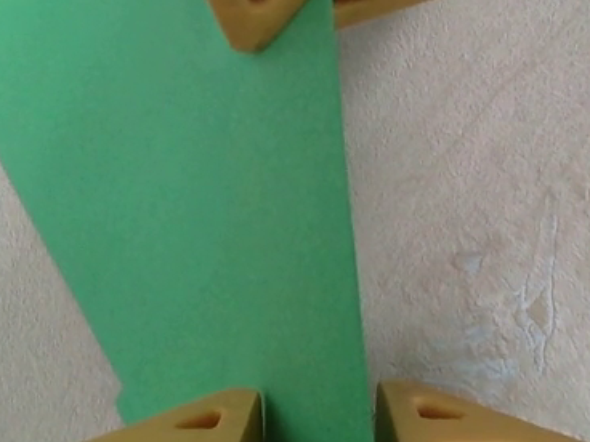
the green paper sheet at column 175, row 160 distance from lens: 119 mm
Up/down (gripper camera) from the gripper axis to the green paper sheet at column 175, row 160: up
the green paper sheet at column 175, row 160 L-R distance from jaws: left by 26 mm
